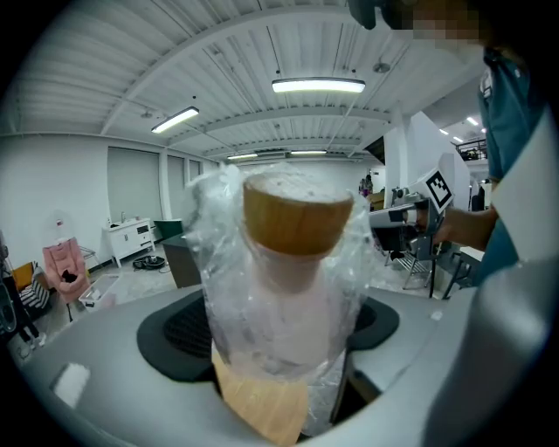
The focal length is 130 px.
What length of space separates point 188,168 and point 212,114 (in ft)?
8.43

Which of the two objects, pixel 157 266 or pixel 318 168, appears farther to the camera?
pixel 318 168

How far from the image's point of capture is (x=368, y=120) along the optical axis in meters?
2.25

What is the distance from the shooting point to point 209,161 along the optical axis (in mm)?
5014

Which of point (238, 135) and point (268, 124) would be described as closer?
point (268, 124)

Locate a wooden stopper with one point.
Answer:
[298,214]

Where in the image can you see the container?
(288, 288)

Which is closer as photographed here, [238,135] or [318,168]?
[238,135]

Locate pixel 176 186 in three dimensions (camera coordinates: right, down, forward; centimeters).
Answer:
(-331.2, -115.8, 364.5)

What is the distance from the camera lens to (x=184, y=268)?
1112 mm

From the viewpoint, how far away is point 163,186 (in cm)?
305.0

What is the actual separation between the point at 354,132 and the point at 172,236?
5667 millimetres

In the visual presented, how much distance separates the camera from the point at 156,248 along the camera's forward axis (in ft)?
8.44

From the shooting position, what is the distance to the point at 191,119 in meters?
2.10

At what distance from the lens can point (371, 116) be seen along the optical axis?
6.166 ft

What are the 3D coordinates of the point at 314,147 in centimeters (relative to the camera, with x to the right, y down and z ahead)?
(131.8, -267.6, 426.2)

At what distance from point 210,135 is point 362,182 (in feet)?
17.19

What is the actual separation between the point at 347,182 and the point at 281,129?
3733 millimetres

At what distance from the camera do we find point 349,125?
2.69m
